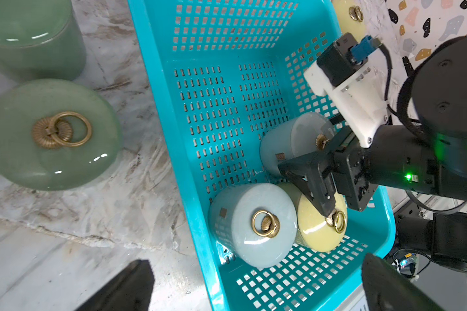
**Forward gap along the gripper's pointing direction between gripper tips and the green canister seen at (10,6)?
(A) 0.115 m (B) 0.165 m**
(A) 0.115 m

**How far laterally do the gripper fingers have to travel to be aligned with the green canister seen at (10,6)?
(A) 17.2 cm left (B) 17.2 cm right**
(A) 17.2 cm left

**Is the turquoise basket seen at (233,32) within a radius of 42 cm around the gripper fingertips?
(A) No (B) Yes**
(B) Yes

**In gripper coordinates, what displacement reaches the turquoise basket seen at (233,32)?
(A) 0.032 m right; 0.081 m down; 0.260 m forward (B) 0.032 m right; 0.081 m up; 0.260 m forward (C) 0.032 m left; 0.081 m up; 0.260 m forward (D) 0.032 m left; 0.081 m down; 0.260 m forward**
(C) 0.032 m left; 0.081 m up; 0.260 m forward

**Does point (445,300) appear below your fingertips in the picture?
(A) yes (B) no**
(A) yes

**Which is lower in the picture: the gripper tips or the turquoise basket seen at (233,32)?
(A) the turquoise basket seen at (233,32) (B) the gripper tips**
(B) the gripper tips

